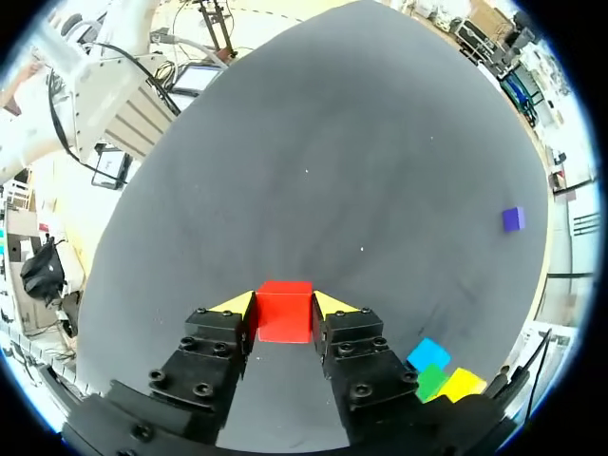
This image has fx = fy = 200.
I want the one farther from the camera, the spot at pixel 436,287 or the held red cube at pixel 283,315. Probably the spot at pixel 436,287.
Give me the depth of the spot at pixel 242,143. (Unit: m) The depth is 0.163 m.
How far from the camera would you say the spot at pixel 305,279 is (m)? Around 0.150 m.
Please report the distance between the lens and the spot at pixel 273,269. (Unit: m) That's 0.151 m.
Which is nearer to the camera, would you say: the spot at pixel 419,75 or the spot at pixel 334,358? Closer: the spot at pixel 334,358
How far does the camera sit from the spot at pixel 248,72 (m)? 0.173 m, roughly.
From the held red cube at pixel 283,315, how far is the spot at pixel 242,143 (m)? Roughly 0.140 m in a straight line.
